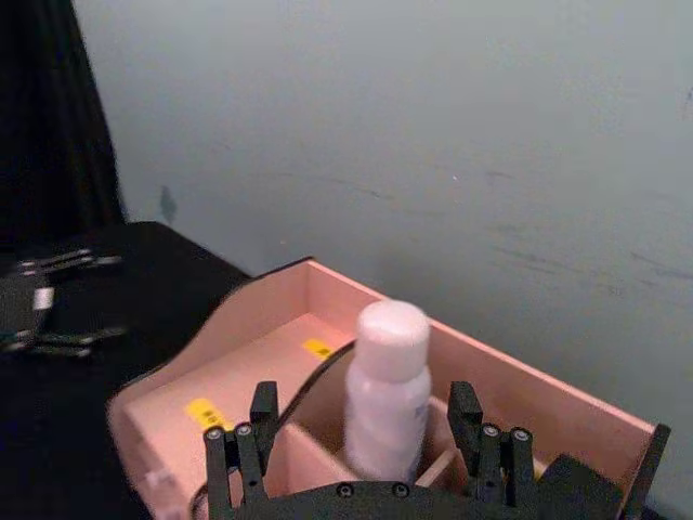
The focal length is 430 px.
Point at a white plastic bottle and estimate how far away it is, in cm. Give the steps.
Position in the image: (388, 376)
Edge pixels: (347, 389), (430, 392)
Size in the image = √((430 - 347)² + (392 - 389)²) = 83 px
Actual size ≈ 4.2 cm
Distance = focal length · actual size / size in the image = 430 · 4.2 / 83 = 21.8 cm
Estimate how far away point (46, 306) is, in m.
0.322
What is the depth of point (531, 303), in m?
0.348
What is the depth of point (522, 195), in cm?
32.3
